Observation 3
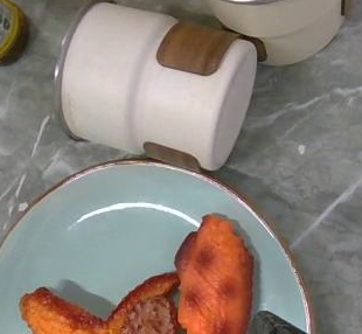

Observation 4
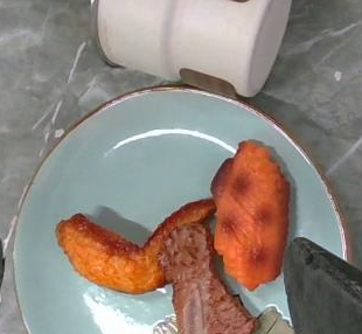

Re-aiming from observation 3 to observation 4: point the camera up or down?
down

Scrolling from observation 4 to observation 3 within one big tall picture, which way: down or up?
up

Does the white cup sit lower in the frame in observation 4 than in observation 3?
no

